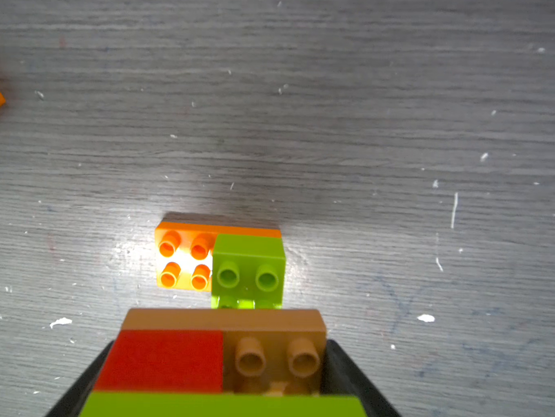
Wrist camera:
camera depth of the point at [493, 225] = 14.7 cm.
depth of the point at [87, 74] = 11.3 cm.
spatial distance the point at [515, 72] to the point at [493, 225] = 6.2 cm.
viewer distance to the point at [385, 59] = 12.1 cm.
the point at [312, 247] camera distance = 14.6 cm.
sensor-to-point at [136, 104] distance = 11.9 cm.
greater camera distance (the point at [372, 378], the point at [515, 72]) = The point at [372, 378].
